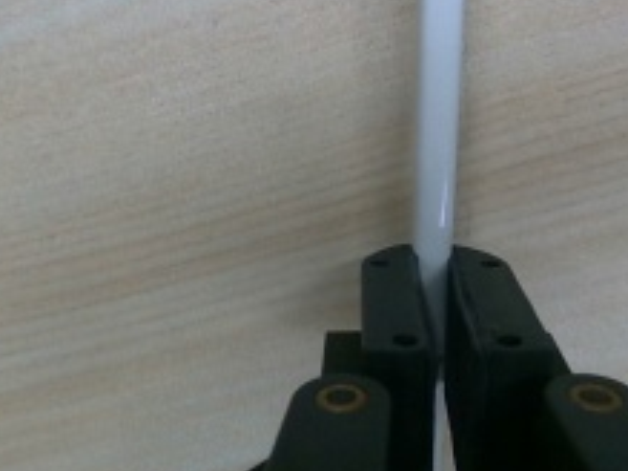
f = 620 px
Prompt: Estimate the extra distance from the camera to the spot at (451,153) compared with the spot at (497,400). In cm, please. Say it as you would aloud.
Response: Three centimetres

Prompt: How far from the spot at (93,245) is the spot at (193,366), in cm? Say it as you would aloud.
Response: Three centimetres

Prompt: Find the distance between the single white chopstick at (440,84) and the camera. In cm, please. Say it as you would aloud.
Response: Ten centimetres

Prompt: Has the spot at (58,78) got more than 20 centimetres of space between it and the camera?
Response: No

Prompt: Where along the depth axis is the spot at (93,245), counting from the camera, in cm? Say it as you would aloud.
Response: Eleven centimetres

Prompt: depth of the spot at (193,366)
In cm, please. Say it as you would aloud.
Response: Twelve centimetres

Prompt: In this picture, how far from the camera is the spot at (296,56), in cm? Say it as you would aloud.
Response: Ten centimetres

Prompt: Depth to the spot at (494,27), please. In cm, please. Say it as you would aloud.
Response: Ten centimetres

